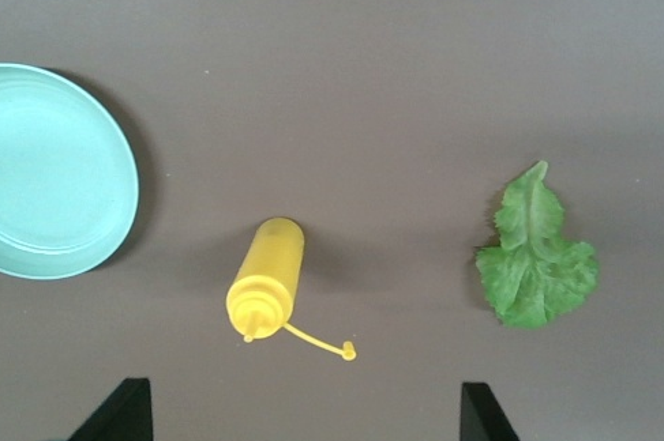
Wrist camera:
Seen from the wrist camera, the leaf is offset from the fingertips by 20cm to the right.
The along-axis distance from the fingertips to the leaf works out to 34cm.
